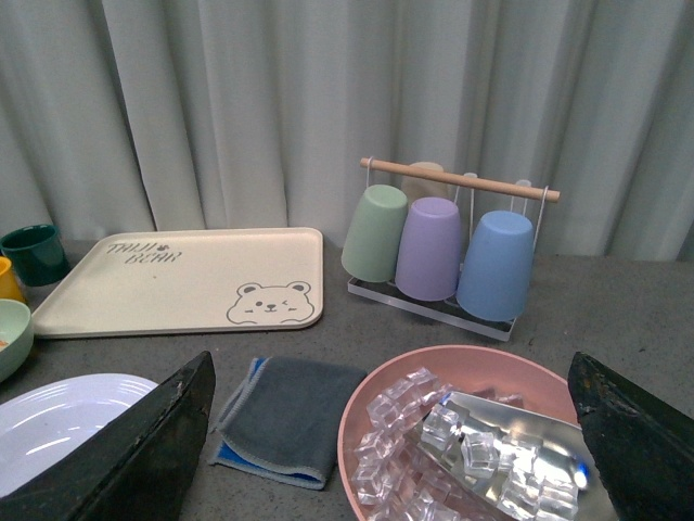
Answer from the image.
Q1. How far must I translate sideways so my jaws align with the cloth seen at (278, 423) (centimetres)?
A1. left by 7.5 cm

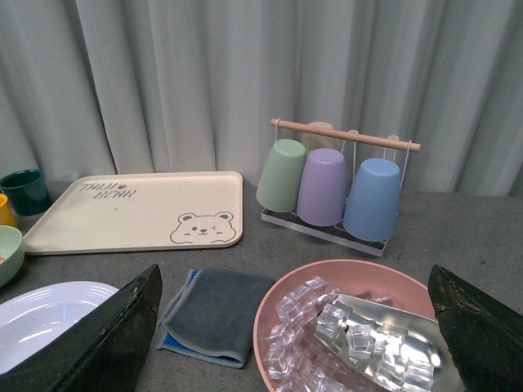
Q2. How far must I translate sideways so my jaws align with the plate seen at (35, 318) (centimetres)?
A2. left by 29.4 cm

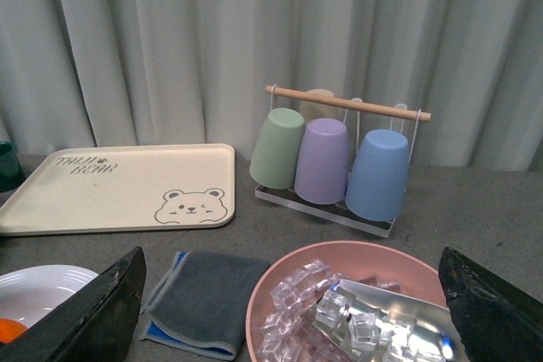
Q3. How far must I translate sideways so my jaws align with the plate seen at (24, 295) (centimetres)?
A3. left by 28.0 cm

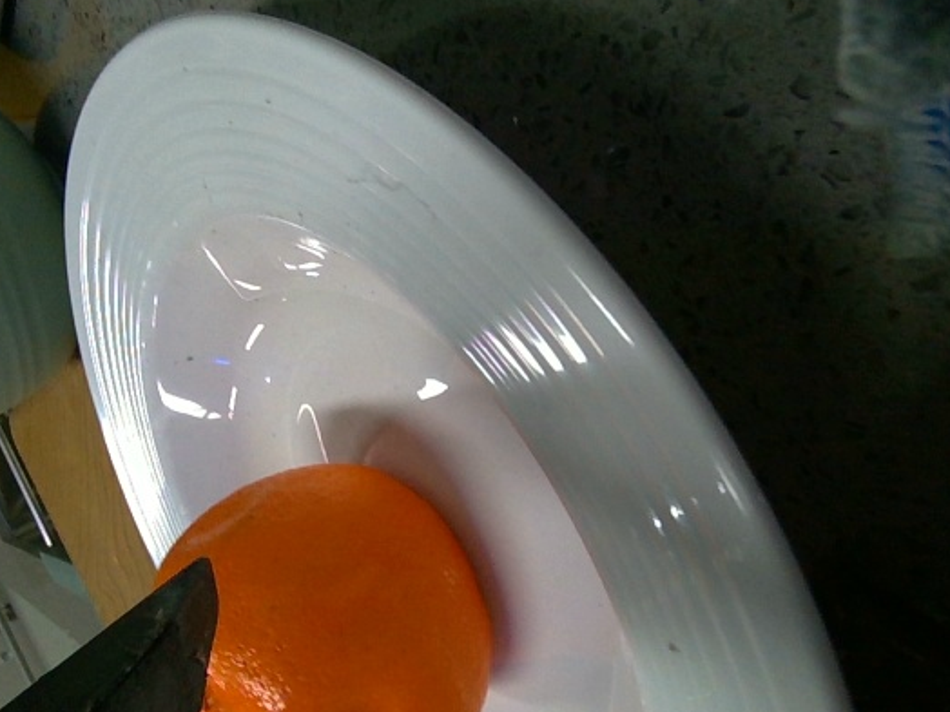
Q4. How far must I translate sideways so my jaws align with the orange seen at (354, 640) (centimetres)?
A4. left by 2.3 cm

